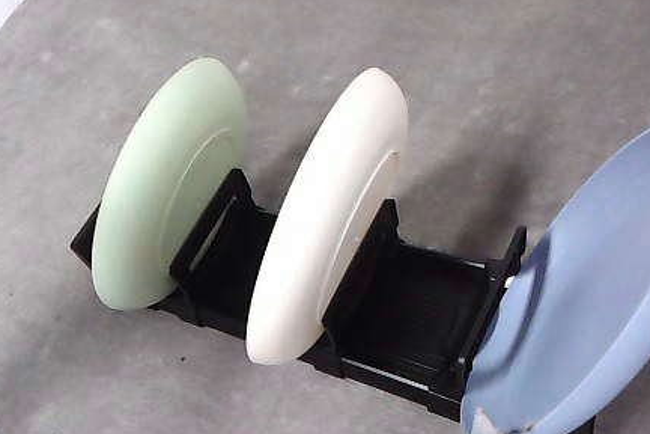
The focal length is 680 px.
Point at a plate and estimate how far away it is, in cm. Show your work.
Location: (187, 140)
Edges: (103, 301), (228, 69)
Span in the image = sqrt((228 - 103)^2 + (301 - 69)^2) = 264 px
Physical span ≈ 18.6 cm
Depth = focal length * physical span / span in the image = 680 * 18.6 / 264 = 47.9 cm
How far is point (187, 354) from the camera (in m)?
0.559
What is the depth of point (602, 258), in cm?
38.5
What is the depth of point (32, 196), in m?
0.734
